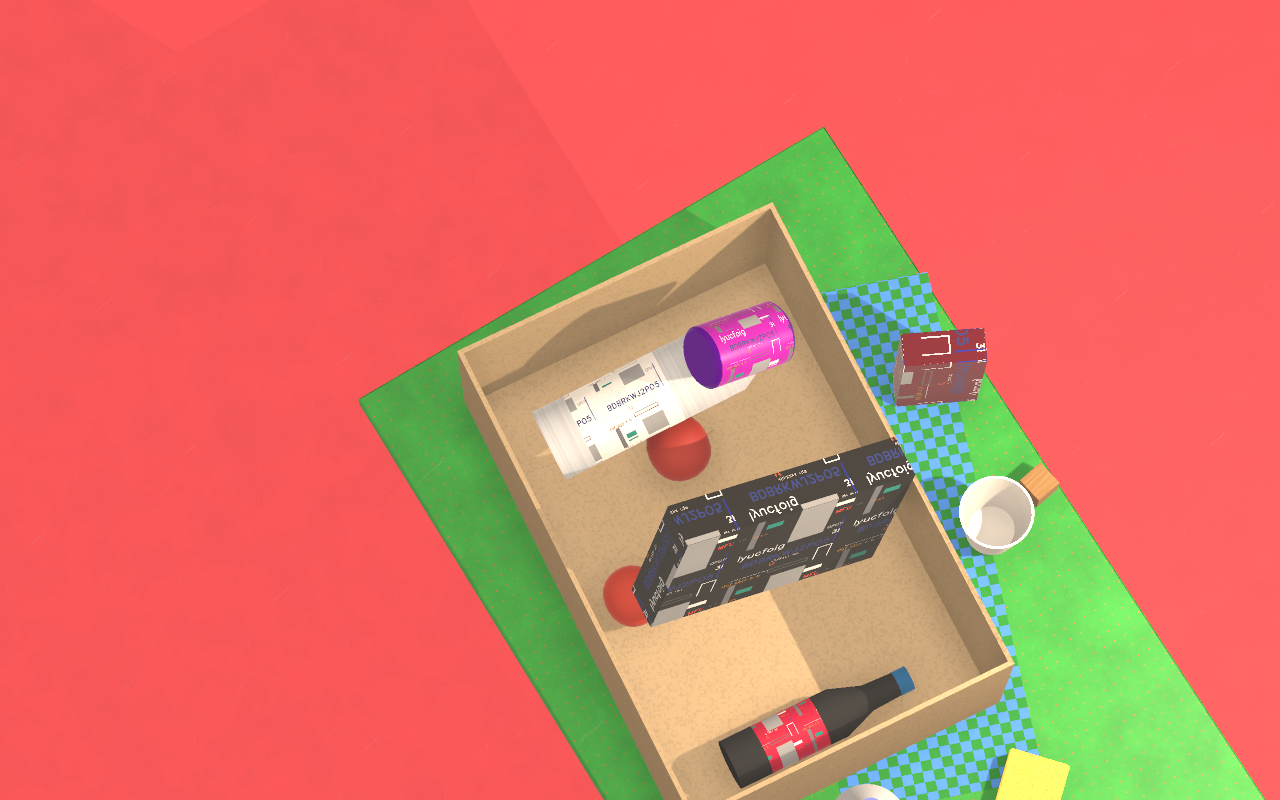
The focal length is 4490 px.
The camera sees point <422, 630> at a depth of 5.89 metres.
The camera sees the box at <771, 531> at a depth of 5.00 metres.
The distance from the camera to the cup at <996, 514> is 5.26 metres.
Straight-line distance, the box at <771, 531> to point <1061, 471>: 1.04 metres.
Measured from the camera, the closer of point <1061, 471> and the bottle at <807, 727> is the bottle at <807, 727>.
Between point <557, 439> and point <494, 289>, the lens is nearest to point <557, 439>.
